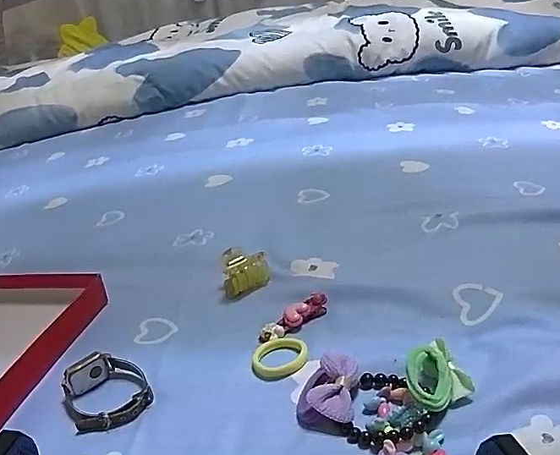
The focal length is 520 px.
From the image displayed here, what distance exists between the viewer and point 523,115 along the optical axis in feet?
2.49

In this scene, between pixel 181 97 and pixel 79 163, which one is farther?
pixel 181 97

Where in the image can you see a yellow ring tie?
[281, 359]

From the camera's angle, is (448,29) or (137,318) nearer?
(137,318)

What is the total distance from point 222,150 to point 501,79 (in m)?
0.61

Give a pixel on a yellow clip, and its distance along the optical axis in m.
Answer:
(244, 274), 0.420 m

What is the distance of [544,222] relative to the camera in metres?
0.45

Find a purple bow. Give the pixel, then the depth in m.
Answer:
(327,401), 0.276 m

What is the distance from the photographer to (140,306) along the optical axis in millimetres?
425

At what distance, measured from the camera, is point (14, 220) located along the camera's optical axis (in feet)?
2.18

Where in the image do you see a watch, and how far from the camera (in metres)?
[107,391], 0.329 metres

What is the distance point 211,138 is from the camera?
83.7cm

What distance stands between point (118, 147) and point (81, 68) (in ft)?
1.33

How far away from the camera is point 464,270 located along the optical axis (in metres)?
0.40

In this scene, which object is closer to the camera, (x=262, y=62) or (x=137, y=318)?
(x=137, y=318)

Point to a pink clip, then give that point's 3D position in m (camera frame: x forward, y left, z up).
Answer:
(299, 316), at (0.366, -0.014, -0.063)

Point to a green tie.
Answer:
[437,374]

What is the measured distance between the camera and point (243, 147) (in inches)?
29.98

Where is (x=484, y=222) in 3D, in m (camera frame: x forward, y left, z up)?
(0.468, -0.193, 0.008)

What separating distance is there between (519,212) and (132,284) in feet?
1.24

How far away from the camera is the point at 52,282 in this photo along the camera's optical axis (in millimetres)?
449

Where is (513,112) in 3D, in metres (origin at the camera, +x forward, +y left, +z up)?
(0.775, -0.378, 0.193)

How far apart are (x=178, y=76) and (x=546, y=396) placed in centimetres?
98.9
